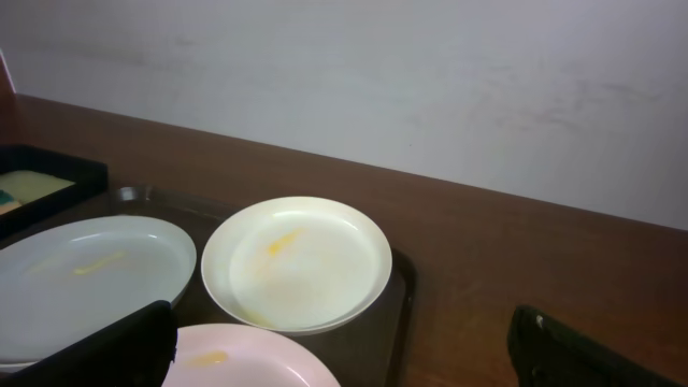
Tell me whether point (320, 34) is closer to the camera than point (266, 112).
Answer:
Yep
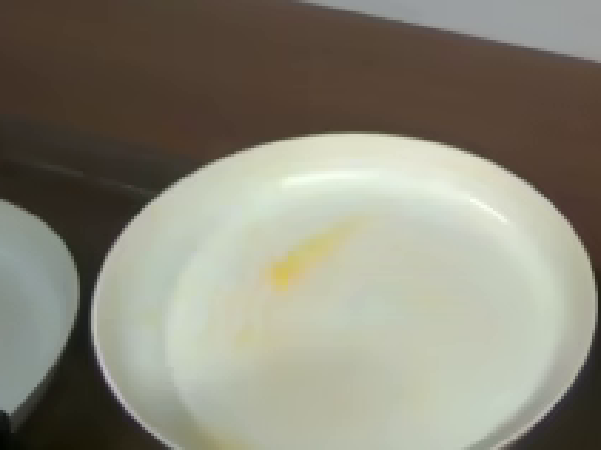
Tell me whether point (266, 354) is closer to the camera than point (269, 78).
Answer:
Yep
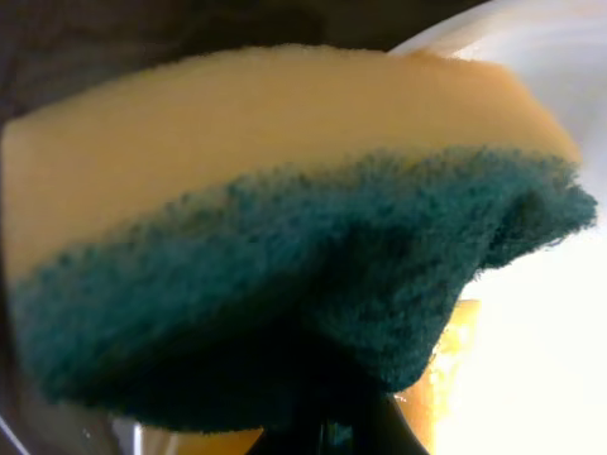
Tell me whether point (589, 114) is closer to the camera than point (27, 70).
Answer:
Nope
